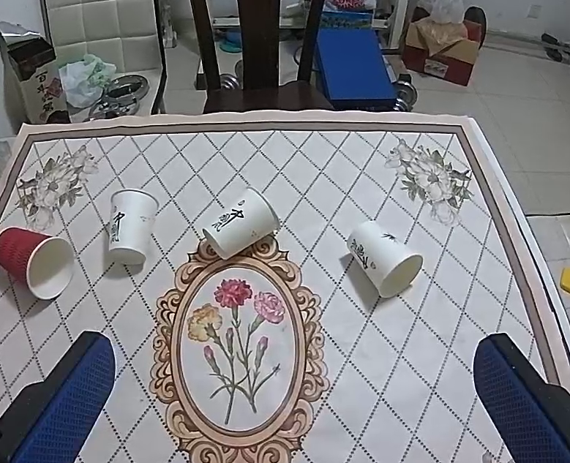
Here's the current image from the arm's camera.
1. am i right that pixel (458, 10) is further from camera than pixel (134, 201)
yes
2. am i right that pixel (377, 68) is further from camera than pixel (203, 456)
yes
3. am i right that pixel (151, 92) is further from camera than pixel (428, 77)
no
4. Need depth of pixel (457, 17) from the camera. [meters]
roughly 1.95 m
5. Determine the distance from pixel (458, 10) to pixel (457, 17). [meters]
roughly 0.04 m
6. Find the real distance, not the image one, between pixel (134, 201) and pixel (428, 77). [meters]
roughly 1.99 m
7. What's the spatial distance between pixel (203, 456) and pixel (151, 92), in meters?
roughly 1.17 m
